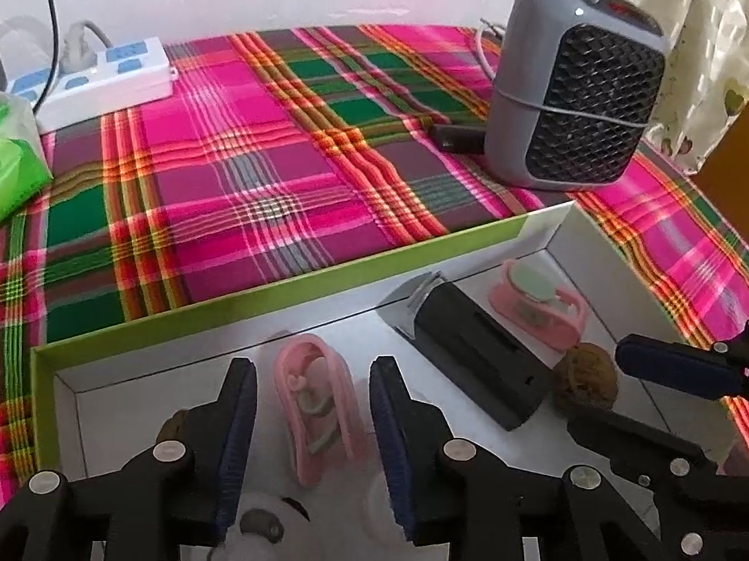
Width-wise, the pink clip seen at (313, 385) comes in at 2.3 centimetres.
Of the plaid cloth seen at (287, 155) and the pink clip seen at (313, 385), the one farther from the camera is the plaid cloth.
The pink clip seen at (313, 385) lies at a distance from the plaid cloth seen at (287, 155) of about 15.0 centimetres.
